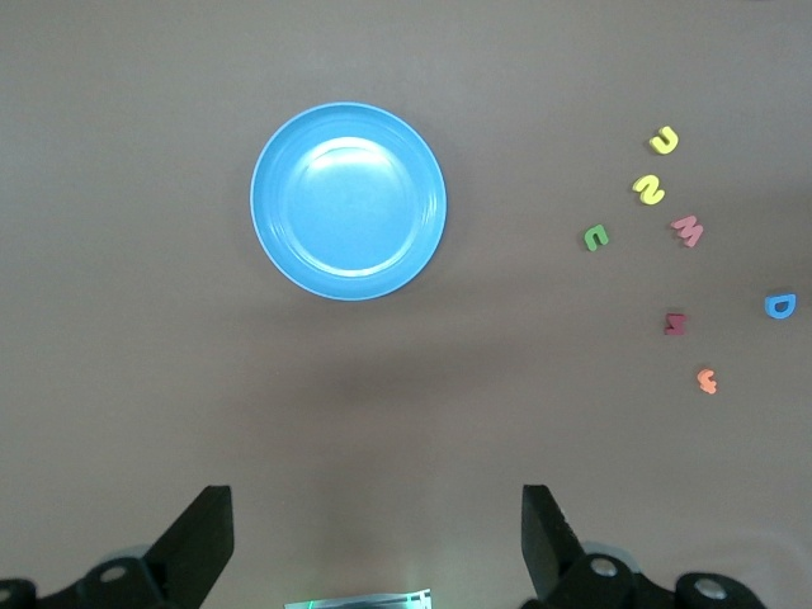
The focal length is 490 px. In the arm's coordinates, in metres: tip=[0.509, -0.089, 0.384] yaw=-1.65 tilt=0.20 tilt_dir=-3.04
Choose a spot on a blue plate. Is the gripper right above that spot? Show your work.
Blue plate: pixel (348, 189)
Spot straight below the gripper: (386, 268)
Gap right in the image ≈ -0.037 m
Gap up in the image ≈ 0.082 m
Image right, in the arm's axes = (cos(yaw), sin(yaw)) = (cos(-1.65), sin(-1.65)) = (-0.079, -0.997)
Image up, in the arm's axes = (-sin(yaw), cos(yaw)) = (0.997, -0.079)
Move = gap right · image right + gap up · image up = -0.037 · (-0.079, -0.997) + 0.082 · (0.997, -0.079) = (0.085, 0.030) m
Goal = tip + move = (0.509, -0.089) + (0.085, 0.030) = (0.594, -0.059) m
Distance to move = √(0.085² + 0.030²) = 0.090 m
Lined up (within 0.02 m)? 0.090 ≥ 0.02, so no
